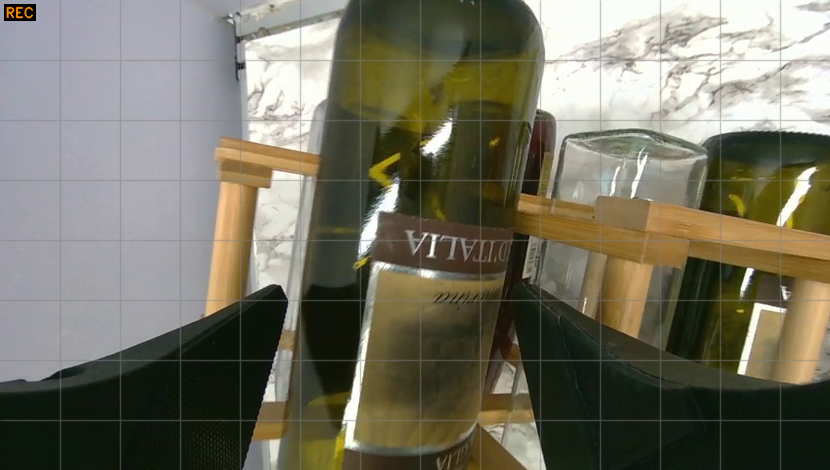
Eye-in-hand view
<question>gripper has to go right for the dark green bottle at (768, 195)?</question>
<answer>Yep.</answer>
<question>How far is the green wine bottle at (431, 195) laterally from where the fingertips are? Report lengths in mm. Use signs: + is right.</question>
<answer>11</answer>
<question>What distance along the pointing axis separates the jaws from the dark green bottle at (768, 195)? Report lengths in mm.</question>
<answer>74</answer>
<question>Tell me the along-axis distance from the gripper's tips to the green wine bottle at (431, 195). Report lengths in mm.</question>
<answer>8</answer>
